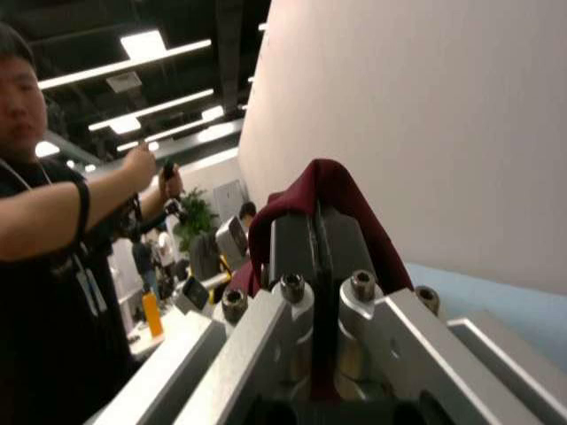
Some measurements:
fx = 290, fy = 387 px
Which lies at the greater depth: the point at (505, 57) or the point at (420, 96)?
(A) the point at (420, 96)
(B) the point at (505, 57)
(A) the point at (420, 96)

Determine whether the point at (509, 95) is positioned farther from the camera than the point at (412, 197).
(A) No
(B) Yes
(A) No

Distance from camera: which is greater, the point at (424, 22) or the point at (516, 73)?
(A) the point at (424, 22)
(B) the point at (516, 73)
(A) the point at (424, 22)

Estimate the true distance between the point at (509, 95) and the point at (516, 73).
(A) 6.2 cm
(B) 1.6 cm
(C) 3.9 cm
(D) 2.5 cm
(C) 3.9 cm

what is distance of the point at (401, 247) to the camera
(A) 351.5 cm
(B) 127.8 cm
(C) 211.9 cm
(B) 127.8 cm

